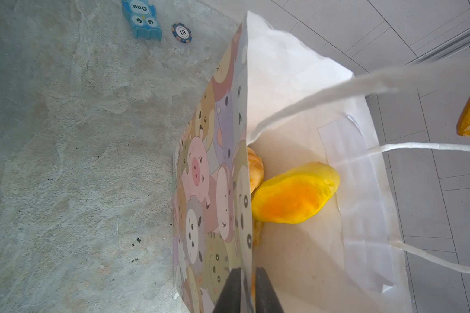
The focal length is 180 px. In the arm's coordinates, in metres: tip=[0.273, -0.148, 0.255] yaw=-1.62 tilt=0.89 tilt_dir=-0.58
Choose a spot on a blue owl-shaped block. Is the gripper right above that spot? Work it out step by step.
Blue owl-shaped block: at (142, 18)
Going straight down, the gripper lands at: (215, 261)
Offset right in the image ≈ -0.085 m
Offset up in the image ≈ 0.350 m
Image right, in the arm's axes = (cos(yaw), sin(yaw)) = (cos(-1.62), sin(-1.62)) = (-0.049, -0.999)
Image up, in the arm's axes = (-sin(yaw), cos(yaw)) = (0.999, -0.049)
Move = offset right × image right + offset up × image up = -0.085 × (-0.049, -0.999) + 0.350 × (0.999, -0.049) = (0.354, 0.068) m
New position = tip + move = (0.273, -0.148) + (0.354, 0.068) = (0.627, -0.080) m
Length of the move = √(0.354² + 0.068²) = 0.360 m
Lined up (within 0.02 m)? 0.360 ≥ 0.02, so no
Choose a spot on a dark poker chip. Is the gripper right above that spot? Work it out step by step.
Dark poker chip: at (182, 32)
Going straight down, the gripper lands at: (215, 261)
Offset right in the image ≈ -0.018 m
Offset up in the image ≈ 0.377 m
Image right, in the arm's axes = (cos(yaw), sin(yaw)) = (cos(-1.62), sin(-1.62)) = (-0.049, -0.999)
Image up, in the arm's axes = (-sin(yaw), cos(yaw)) = (0.999, -0.049)
Move = offset right × image right + offset up × image up = -0.018 × (-0.049, -0.999) + 0.377 × (0.999, -0.049) = (0.378, 0.000) m
New position = tip + move = (0.273, -0.148) + (0.378, 0.000) = (0.651, -0.148) m
Length of the move = √(0.378² + 0.000²) = 0.378 m
Lined up (within 0.02 m)? 0.378 ≥ 0.02, so no
